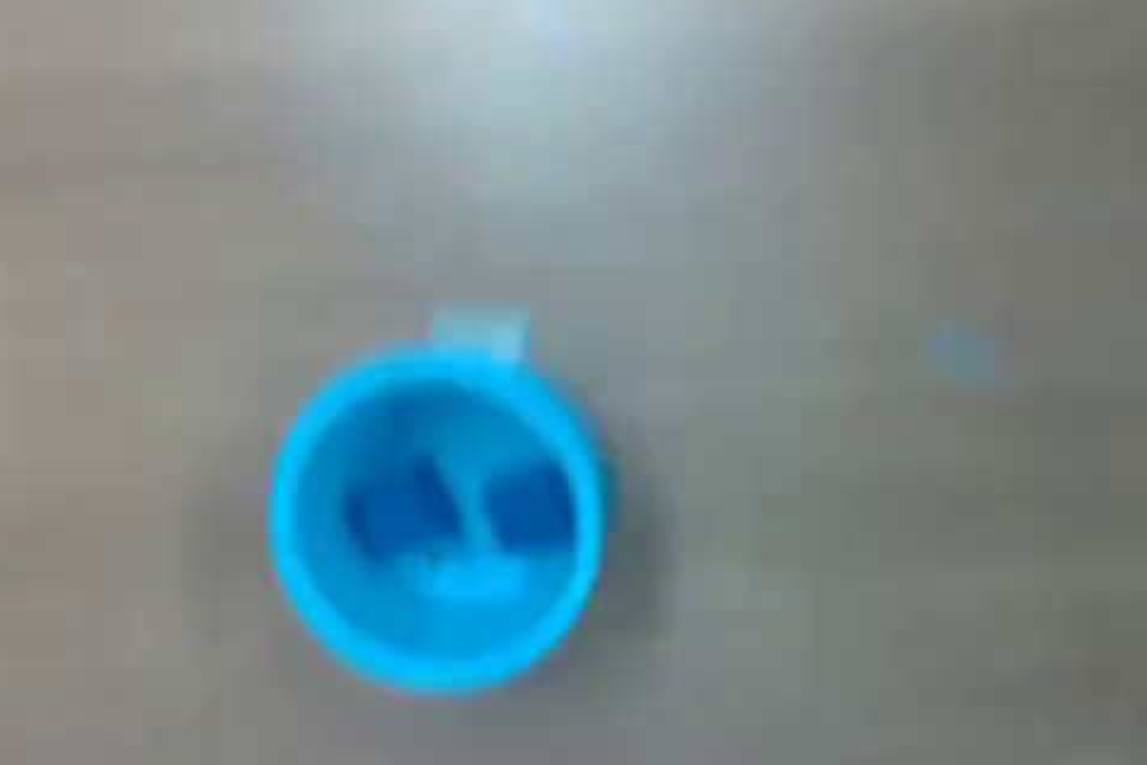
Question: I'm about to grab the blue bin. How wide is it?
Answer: Around 10.0 cm

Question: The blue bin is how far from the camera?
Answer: Around 49.5 cm

